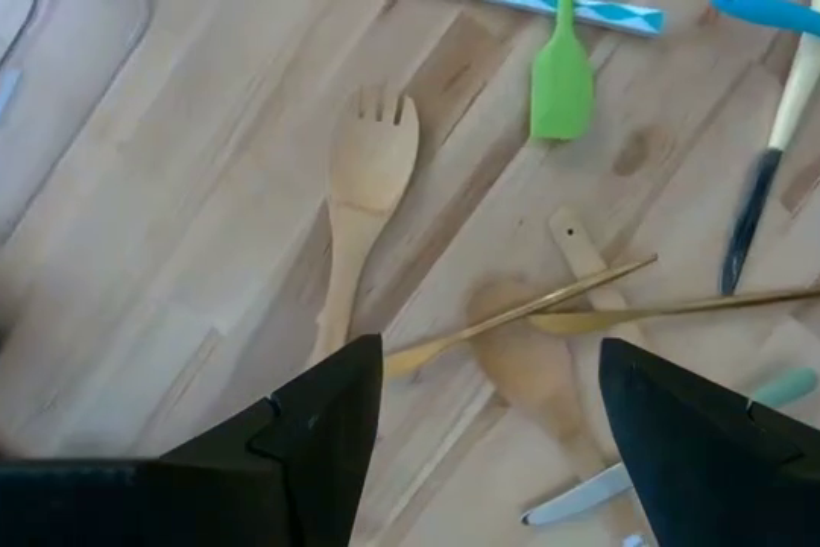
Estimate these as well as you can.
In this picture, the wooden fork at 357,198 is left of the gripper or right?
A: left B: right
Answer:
A
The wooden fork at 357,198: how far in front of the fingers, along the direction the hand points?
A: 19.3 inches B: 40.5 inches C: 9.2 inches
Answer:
C
